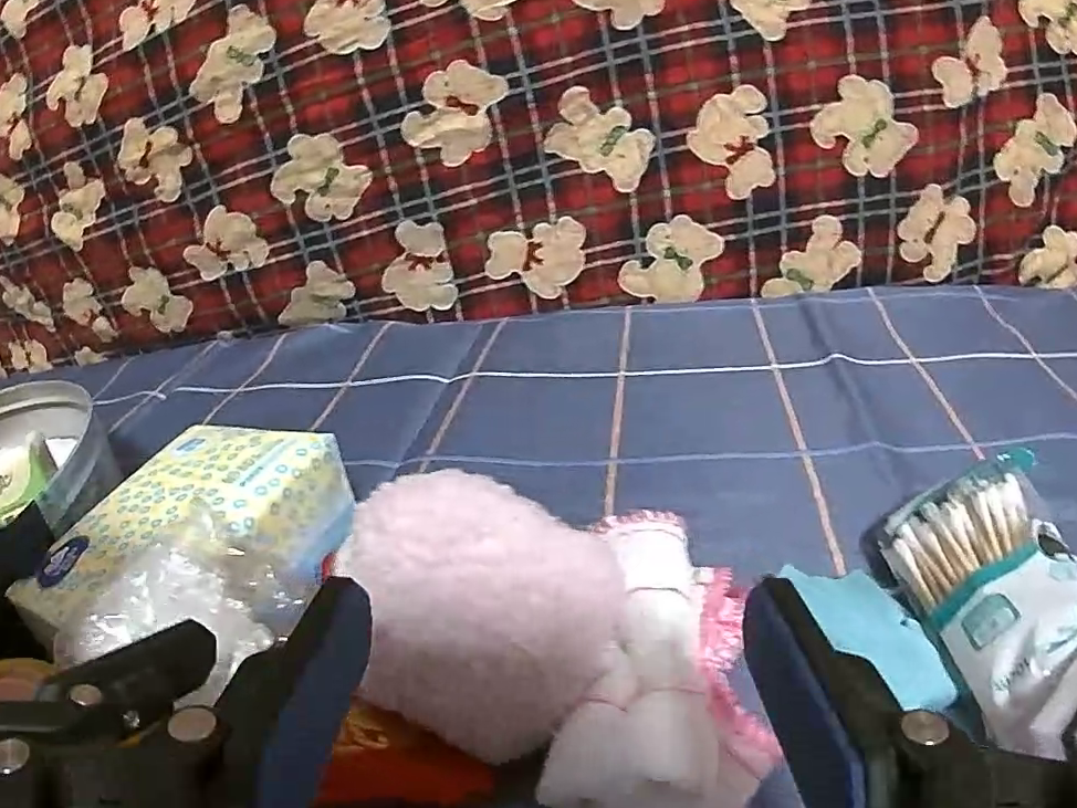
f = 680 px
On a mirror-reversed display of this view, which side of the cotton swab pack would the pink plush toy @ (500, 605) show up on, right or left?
right

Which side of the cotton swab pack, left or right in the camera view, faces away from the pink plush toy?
right

